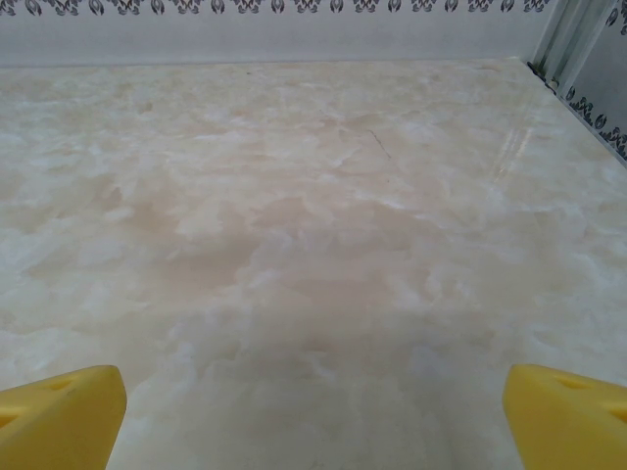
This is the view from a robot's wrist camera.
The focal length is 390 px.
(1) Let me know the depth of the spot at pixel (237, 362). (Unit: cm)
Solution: 17.8 cm.
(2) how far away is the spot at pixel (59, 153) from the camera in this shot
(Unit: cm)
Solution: 28.4 cm.
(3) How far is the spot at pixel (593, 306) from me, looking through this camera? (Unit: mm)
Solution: 201 mm.
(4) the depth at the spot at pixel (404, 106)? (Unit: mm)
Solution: 335 mm.
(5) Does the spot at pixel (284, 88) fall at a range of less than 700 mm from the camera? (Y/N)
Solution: Y.
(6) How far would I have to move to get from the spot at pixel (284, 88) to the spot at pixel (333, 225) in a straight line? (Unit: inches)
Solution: 7.0 in.
